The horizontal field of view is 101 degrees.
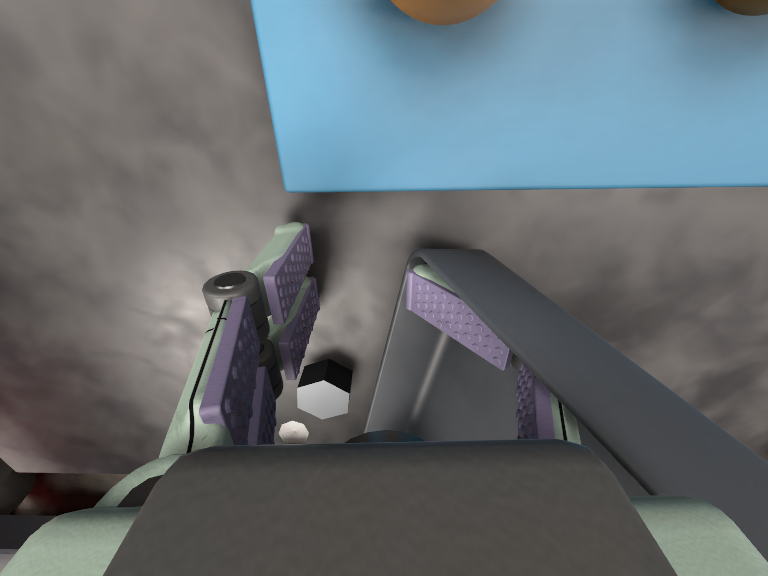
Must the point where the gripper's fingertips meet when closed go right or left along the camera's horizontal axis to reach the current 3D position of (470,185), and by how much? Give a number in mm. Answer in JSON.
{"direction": "right", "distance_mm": 32}

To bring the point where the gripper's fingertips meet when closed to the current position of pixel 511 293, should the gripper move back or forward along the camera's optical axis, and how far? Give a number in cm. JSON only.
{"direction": "back", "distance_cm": 3.1}

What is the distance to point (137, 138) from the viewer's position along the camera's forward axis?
0.396 ft

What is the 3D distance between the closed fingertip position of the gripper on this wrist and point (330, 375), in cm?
6.6

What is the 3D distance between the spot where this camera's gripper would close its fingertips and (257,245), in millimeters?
59

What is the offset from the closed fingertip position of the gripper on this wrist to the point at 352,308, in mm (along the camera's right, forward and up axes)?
(-14, 26, -11)

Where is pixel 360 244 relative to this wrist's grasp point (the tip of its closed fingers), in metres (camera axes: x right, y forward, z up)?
(-0.009, 0.008, 0.019)

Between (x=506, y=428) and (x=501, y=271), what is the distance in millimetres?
63

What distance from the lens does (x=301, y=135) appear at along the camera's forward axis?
0.106 meters

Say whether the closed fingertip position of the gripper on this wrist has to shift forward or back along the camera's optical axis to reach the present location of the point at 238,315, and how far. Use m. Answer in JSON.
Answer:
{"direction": "back", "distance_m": 0.055}

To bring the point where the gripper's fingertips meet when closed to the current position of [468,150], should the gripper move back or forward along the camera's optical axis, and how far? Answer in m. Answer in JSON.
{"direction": "back", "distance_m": 0.026}

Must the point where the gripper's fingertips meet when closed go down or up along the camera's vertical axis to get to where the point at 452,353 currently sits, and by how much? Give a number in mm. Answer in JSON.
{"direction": "down", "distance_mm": 33}

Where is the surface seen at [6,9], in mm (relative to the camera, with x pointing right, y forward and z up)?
(-122, 102, 90)

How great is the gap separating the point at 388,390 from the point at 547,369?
10.9 centimetres

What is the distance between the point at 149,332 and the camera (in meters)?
0.171

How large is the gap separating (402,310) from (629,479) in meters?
0.090

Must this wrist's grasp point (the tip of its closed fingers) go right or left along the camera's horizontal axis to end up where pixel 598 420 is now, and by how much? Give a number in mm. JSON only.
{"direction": "right", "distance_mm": 44}

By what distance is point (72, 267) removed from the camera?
15.1 centimetres

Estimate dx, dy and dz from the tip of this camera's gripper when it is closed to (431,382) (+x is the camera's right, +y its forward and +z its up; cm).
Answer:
(2.8, 4.2, -5.3)

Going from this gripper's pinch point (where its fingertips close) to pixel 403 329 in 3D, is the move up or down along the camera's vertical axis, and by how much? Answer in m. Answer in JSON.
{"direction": "down", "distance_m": 0.020}
